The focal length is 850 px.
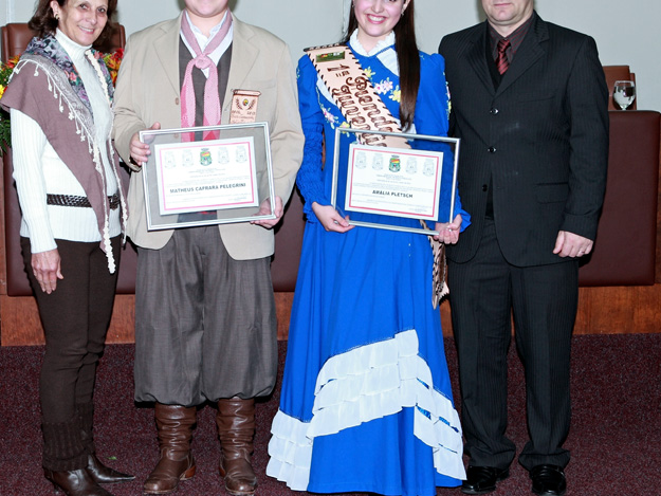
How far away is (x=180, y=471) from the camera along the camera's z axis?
2.54 m

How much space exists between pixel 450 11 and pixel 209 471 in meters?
4.06

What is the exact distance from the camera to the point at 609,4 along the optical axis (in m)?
5.74

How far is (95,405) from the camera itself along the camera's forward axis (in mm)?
2977

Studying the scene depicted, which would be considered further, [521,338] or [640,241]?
[640,241]

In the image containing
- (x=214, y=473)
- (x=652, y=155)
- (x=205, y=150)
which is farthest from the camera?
(x=652, y=155)

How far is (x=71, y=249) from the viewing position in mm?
2267

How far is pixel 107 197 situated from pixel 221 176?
0.33 metres

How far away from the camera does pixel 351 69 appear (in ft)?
7.62

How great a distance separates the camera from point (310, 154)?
2.41 m

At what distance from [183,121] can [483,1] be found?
36.1 inches

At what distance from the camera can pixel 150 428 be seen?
9.69 ft

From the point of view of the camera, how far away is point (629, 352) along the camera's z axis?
10.5 ft

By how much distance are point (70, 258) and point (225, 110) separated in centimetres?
59

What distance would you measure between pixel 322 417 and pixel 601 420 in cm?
129

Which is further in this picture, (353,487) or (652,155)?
(652,155)

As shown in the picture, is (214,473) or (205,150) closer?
(205,150)

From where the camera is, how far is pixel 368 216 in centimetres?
233

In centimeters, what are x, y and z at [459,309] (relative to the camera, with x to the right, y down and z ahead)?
(39, 18, 256)

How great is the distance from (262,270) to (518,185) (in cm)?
76

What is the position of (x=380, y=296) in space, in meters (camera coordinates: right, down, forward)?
(0.14, 0.14, 2.37)

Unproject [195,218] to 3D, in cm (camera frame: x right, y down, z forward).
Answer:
(-36, -8, 225)

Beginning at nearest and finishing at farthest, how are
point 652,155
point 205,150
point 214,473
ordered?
1. point 205,150
2. point 214,473
3. point 652,155
